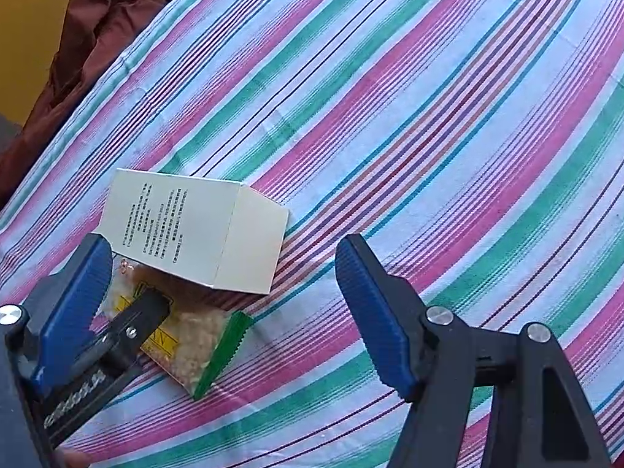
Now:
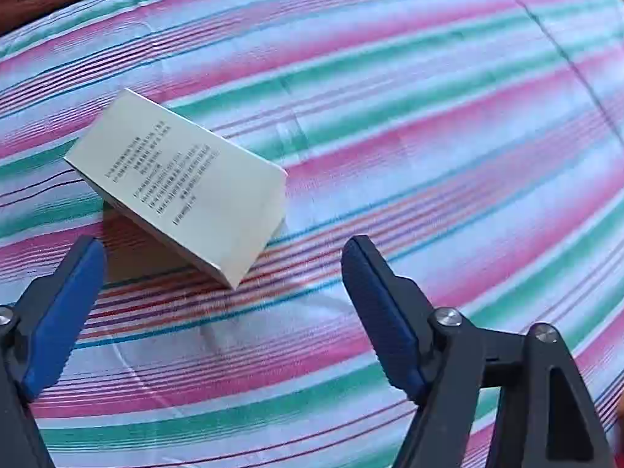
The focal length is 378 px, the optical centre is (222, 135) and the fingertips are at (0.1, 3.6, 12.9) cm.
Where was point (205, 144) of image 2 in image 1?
[178, 188]
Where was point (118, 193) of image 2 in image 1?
[133, 254]
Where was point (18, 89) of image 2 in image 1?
[69, 187]
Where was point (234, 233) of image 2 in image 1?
[213, 255]
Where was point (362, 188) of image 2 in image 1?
[352, 147]
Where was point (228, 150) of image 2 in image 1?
[195, 185]
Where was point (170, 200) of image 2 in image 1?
[166, 244]
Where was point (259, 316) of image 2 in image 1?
[295, 302]
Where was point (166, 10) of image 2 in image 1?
[151, 67]
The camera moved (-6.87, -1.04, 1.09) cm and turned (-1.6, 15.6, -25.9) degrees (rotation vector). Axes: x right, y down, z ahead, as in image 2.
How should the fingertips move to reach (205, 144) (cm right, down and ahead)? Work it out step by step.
Match in image 1: (178, 188)
Lens distortion: small
Without the rotation = (178, 188) rotated by (1.6, -15.6, 25.9) degrees = (53, 131)
Disparity in x = 53 − 205 = -152 px
Pixels from centre = 53 − 222 = -169 px
Depth = (focal length × move right − pixels from centre × move ahead) / disparity = (378 × (-6.87) − (-169) × 1.09) / (-152) = (-2596.86 − (-184.21)) / (-152) = -2412.65 / (-152) = 15.9 cm
Right of the camera = (x − centre x) × depth / focal length = (205 − 222) × 15.9 / 378 = -0.7 cm
Down from the camera = (y − centre y) × depth / focal length = (144 − 135) × 15.9 / 378 = 0.4 cm
Offset = (right, down, depth) − fingertips = (-0.7, 0.4, 15.9) − (0.1, 3.6, 12.9) = (-0.8, -3.2, 3.0) cm
Between the fingers? no
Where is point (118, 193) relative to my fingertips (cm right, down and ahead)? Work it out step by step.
Match in image 1: (133, 254)
Lens distortion: small
Without the rotation = (133, 254) rotated by (1.6, -15.6, 25.9) degrees = (-30, 176)
Disparity in x = -30 − 118 = -148 px
Pixels from centre = -30 − 222 = -252 px
Depth = (focal length × move right − pixels from centre × move ahead) / disparity = (378 × (-6.87) − (-252) × 1.09) / (-148) = (-2596.86 − (-274.68)) / (-148) = -2322.18 / (-148) = 15.7 cm
Right of the camera ≈ -4.5 cm
Down from the camera ≈ 2.5 cm
Offset = (right, down, depth) − fingertips = (-4.5, 2.5, 15.7) − (0.1, 3.6, 12.9) = (-4.6, -1.1, 2.8) cm
Between the fingers? no
